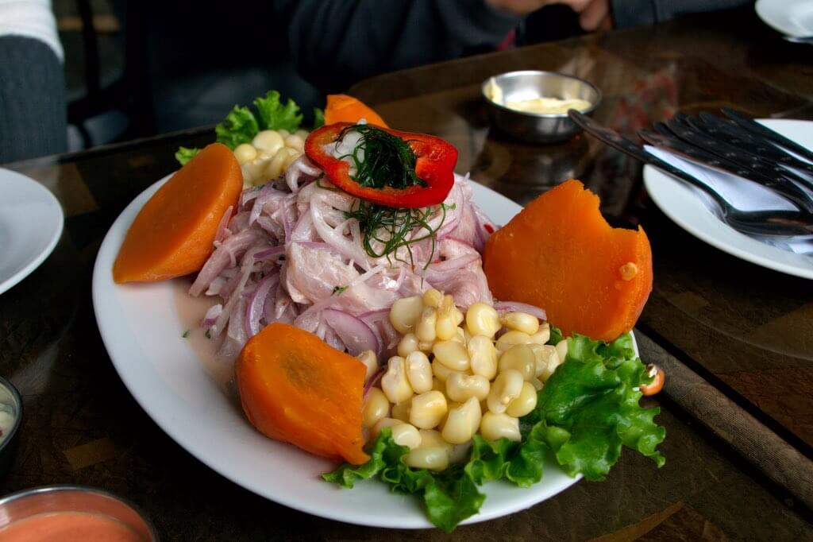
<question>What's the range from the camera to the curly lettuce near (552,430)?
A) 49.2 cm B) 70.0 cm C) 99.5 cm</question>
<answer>A</answer>
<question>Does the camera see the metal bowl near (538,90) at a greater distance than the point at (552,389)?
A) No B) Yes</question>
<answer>B</answer>
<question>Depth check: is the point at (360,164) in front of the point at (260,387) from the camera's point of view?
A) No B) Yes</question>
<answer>A</answer>
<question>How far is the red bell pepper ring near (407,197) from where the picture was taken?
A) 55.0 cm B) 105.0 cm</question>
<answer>A</answer>
